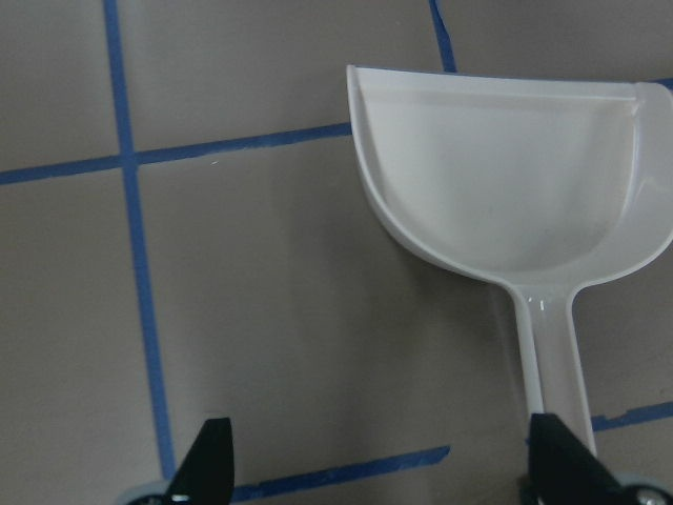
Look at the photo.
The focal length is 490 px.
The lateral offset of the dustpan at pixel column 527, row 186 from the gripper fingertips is twelve centimetres to the right.
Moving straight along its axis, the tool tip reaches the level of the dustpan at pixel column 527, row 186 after twenty-one centimetres.
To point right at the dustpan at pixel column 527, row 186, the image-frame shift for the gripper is up.
